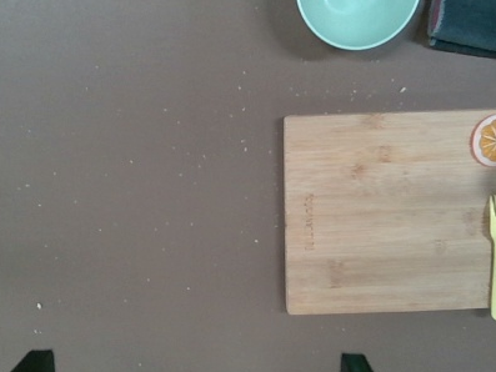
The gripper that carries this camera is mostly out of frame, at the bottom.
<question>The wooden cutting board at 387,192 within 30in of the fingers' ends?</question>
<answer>Yes.</answer>
